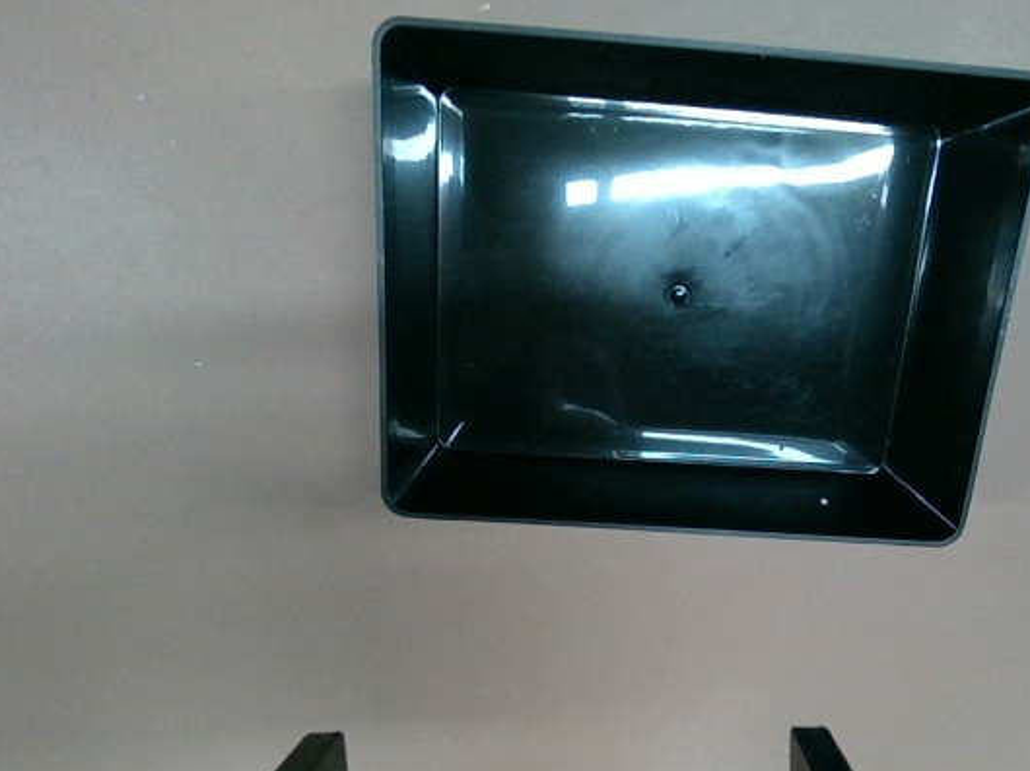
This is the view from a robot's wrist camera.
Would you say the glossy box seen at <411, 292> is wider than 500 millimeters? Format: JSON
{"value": false}
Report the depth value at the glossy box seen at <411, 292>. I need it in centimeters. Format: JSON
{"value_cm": 42.1}
